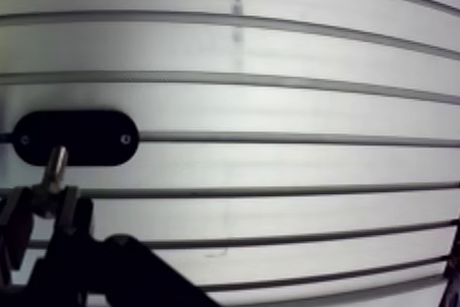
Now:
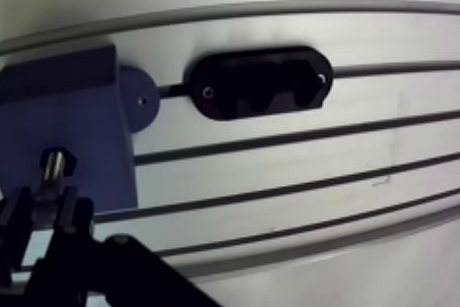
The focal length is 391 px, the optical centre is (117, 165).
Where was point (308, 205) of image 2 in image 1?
hidden
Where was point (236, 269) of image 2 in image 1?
out of view
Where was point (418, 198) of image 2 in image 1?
[274, 280]
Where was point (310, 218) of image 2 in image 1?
hidden
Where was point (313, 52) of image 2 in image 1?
[122, 116]
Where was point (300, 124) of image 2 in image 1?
[116, 182]
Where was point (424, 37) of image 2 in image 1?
[254, 108]
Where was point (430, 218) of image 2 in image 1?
[292, 303]
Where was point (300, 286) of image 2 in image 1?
out of view
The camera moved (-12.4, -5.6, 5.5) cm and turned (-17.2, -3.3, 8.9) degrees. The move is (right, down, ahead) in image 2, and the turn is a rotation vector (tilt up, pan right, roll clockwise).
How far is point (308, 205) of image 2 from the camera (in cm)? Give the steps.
In image 1: hidden, so can't triangulate
Depth by eye ≈ 31.2 cm
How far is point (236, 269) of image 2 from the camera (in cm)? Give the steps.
In image 1: out of view, so can't triangulate
Depth by eye ≈ 34.1 cm
